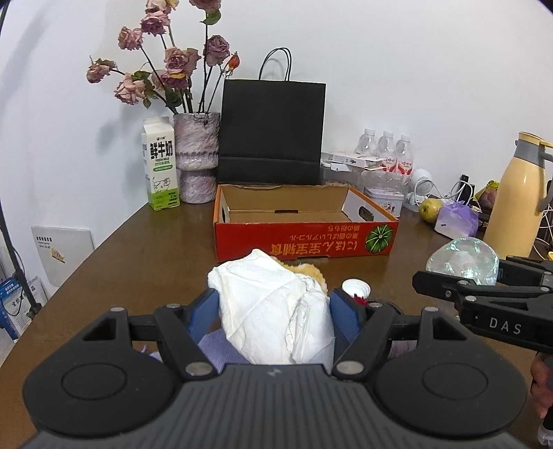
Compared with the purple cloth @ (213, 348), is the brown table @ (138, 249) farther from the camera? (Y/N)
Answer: Y.
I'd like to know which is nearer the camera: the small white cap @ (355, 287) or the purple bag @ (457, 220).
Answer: The small white cap.
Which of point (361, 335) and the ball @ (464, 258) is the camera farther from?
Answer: The ball @ (464, 258).
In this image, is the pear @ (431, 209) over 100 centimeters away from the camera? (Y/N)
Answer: N.
